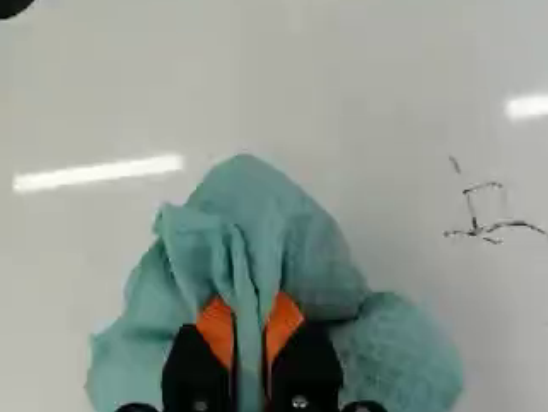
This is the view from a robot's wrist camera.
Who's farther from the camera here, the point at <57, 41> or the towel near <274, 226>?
point at <57, 41>
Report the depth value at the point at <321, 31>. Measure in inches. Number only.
13.2
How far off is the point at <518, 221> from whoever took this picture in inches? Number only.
10.8
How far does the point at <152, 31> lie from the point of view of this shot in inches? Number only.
14.5
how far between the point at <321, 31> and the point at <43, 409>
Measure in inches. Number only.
14.6
